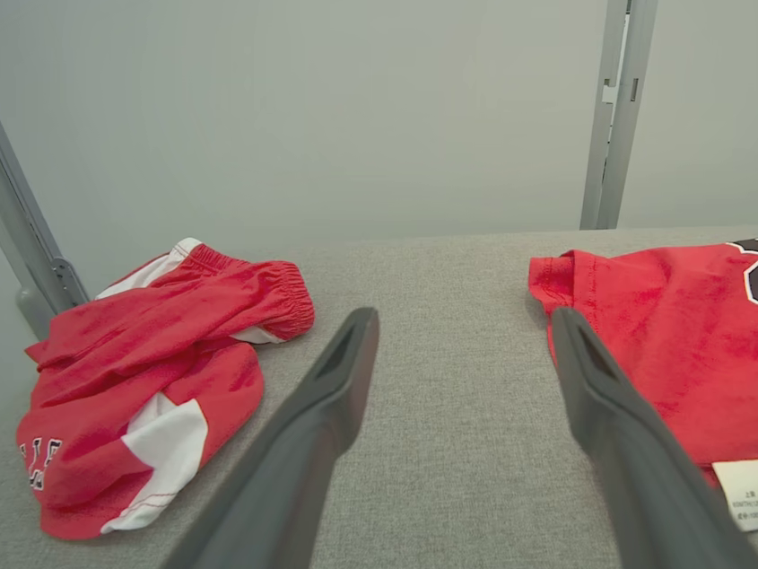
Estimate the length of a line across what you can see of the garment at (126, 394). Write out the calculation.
Physical size ~ 17.7 cm
Endpoints: (34, 493), (250, 263)
Size in the image = sqrt((250 - 34)**2 + (493 - 263)**2) = 316 px
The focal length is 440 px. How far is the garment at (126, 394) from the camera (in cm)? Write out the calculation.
Depth = focal length * physical size / size in the image = 440 * 17.7 / 316 = 24.6 cm
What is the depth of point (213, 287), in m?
0.311
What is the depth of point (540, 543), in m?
0.200
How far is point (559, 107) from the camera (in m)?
0.712
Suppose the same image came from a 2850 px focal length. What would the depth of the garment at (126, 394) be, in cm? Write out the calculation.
Depth = focal length * physical size / size in the image = 2850 * 17.7 / 316 = 159.6 cm
